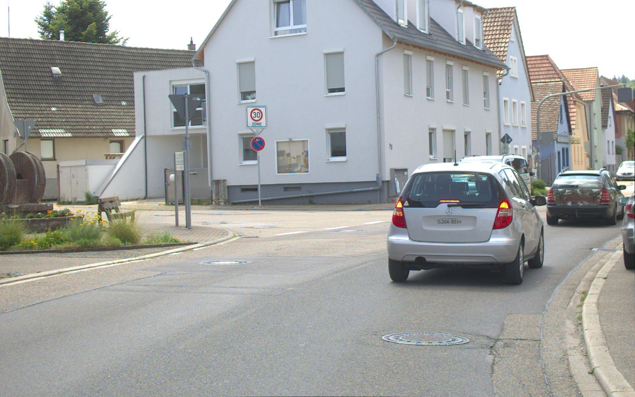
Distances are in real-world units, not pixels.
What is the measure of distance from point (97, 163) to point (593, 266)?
42.1 metres

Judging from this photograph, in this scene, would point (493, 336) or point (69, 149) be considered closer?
point (493, 336)

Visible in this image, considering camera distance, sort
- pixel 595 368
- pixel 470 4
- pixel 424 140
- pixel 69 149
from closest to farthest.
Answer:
1. pixel 595 368
2. pixel 424 140
3. pixel 470 4
4. pixel 69 149

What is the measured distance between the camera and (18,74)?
2565 inches

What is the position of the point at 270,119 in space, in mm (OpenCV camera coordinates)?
(-1817, -3019, 45739)

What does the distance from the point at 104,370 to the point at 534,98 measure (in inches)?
2300

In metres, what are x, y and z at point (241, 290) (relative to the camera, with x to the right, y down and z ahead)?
(-0.92, 1.19, 14.23)

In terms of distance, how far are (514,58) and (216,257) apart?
43.4 m

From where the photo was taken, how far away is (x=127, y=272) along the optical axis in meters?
16.5

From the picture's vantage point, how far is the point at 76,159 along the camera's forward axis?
64967 mm

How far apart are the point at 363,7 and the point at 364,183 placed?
22.9 feet

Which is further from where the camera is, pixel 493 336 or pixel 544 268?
pixel 544 268

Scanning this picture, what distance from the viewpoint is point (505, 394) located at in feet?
25.8

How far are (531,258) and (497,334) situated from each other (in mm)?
4461

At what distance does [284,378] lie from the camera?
8.40 meters

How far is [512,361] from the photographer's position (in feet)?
30.5

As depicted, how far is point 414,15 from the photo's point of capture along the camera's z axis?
47.3 m

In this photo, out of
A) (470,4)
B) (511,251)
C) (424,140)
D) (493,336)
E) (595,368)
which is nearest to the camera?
(595,368)

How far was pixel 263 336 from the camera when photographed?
34.2 ft

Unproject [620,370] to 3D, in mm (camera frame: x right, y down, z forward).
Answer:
(2344, 1339, 8699)

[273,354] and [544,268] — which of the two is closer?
[273,354]

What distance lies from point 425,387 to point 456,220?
6398 millimetres

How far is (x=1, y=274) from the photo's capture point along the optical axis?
623 inches
